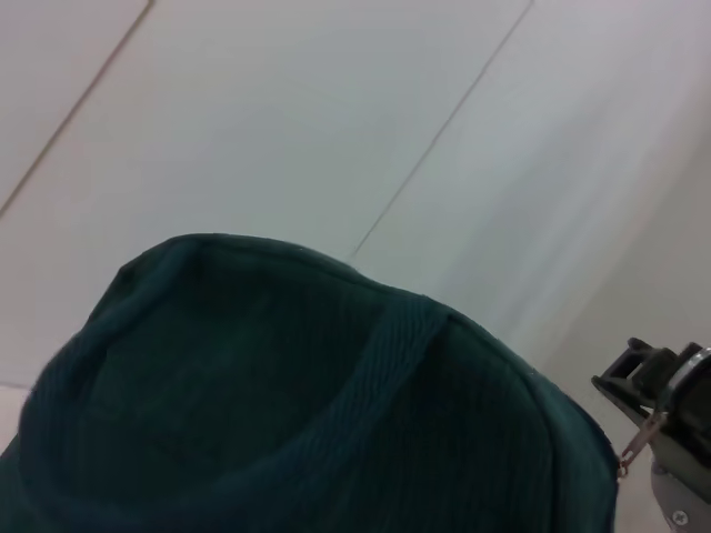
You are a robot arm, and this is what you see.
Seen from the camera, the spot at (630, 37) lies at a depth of 96 centimetres.
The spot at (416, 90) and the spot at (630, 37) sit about 47 centimetres from each other.
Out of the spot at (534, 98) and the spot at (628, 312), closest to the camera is the spot at (534, 98).
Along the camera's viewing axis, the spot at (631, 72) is 104 centimetres out.
